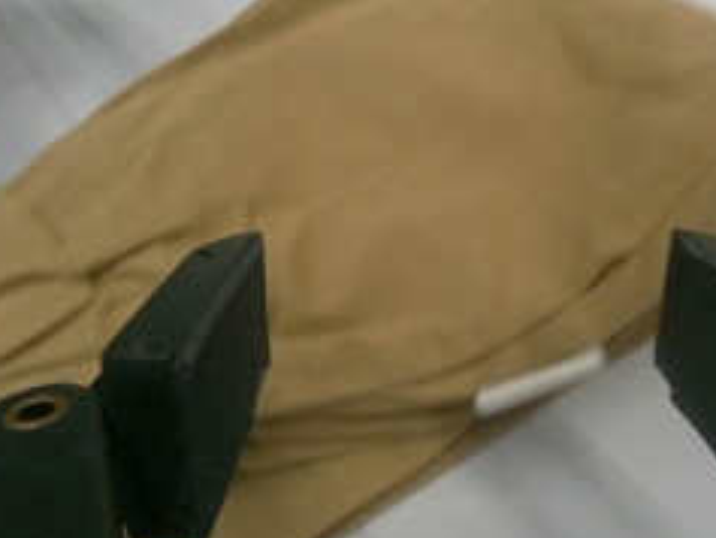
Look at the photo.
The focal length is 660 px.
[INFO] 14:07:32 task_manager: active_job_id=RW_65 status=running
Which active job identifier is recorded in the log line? The active job identifier is RW_65.
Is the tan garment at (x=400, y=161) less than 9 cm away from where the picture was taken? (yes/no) No.
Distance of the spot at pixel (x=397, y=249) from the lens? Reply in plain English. It's roughly 17.7 cm from the lens.
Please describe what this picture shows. The picture shows a wrinkled tan cloth item with a small white strip near its lower edge, lying on a pale surface between the dark jaws of a gripper.
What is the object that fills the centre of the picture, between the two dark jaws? It is a piece of tan fabric that appears to be a garment.
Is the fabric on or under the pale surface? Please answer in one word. On
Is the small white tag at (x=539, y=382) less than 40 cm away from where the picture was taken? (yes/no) Yes.
